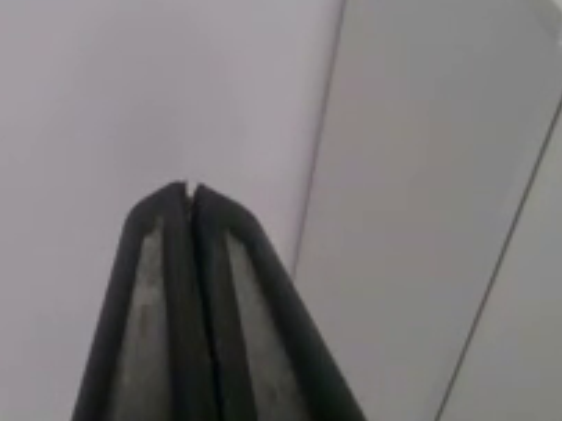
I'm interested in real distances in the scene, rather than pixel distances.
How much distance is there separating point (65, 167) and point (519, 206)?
1.263 ft

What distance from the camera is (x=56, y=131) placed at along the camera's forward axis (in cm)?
65.6

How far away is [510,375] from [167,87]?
31.6cm

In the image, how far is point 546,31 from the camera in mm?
363

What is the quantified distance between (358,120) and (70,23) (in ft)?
0.659

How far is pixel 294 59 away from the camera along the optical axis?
652 millimetres

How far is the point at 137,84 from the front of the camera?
25.28 inches

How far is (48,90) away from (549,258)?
0.372 m

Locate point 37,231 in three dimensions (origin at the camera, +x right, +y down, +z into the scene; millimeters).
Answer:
(-197, 16, 713)

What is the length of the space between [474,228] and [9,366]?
0.525 m

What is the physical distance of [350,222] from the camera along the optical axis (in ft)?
2.037

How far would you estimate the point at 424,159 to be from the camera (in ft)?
1.617

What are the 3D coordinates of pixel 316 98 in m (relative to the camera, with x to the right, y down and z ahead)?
(0.022, -0.081, 0.676)

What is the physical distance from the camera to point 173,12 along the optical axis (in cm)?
61.3

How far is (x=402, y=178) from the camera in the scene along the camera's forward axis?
526mm

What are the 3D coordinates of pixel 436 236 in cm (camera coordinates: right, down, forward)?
(7.4, 1.4, 47.8)

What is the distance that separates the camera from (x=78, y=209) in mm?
705

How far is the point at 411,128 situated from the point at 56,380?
47.0cm
